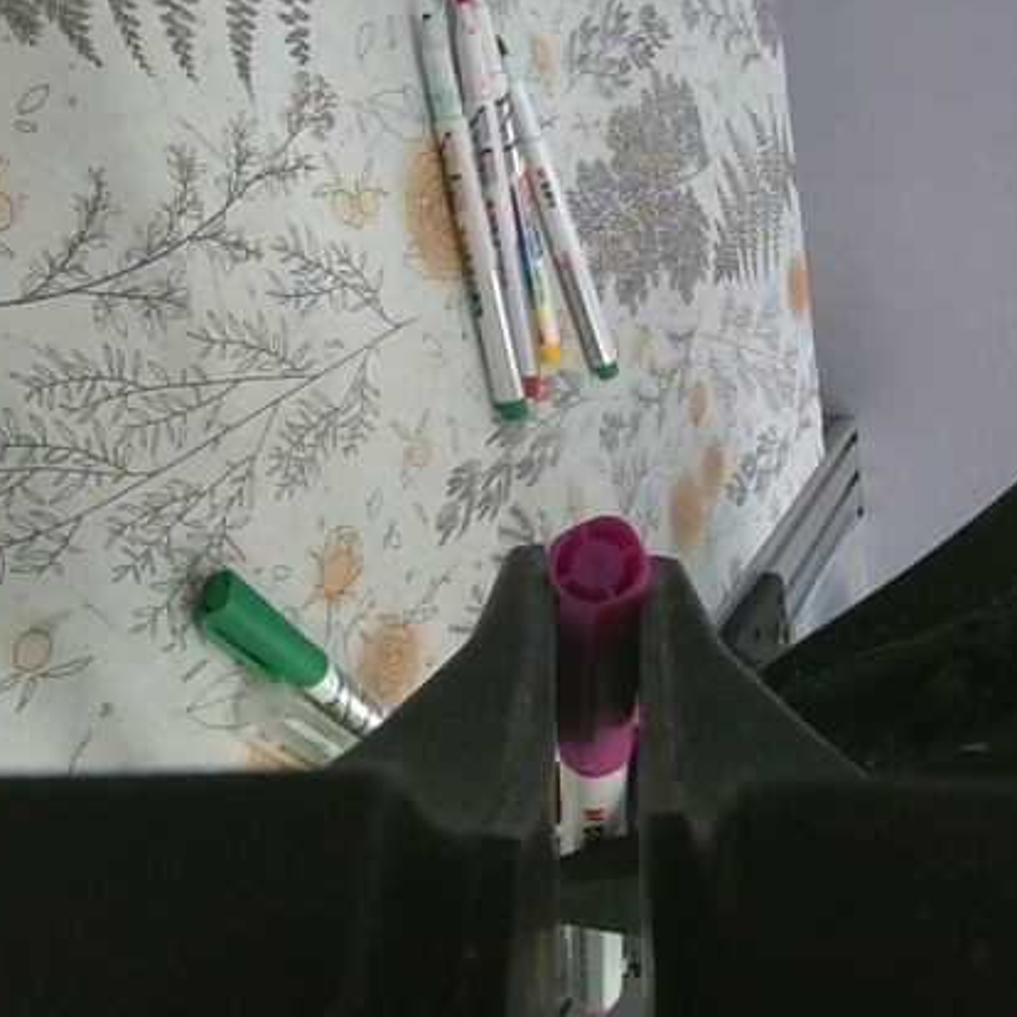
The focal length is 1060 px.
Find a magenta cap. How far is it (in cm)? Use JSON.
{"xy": [593, 556], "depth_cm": 12.8}
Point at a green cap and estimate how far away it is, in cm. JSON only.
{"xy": [246, 625], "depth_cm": 24.9}
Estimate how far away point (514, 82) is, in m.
0.358
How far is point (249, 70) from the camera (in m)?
0.260
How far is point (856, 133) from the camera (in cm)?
68.7
